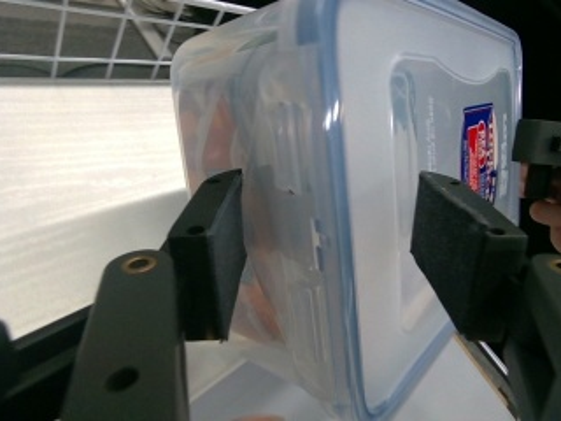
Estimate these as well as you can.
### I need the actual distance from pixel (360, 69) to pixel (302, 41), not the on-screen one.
about 0.7 in

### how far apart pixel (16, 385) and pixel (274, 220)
about 2.9 in

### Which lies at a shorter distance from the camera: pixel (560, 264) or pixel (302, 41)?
pixel (560, 264)

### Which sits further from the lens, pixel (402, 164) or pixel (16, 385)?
pixel (402, 164)

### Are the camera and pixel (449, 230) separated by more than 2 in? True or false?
true

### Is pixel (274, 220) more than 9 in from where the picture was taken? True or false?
false

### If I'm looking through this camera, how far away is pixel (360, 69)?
about 4.1 in

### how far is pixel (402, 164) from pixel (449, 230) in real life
about 2.0 in

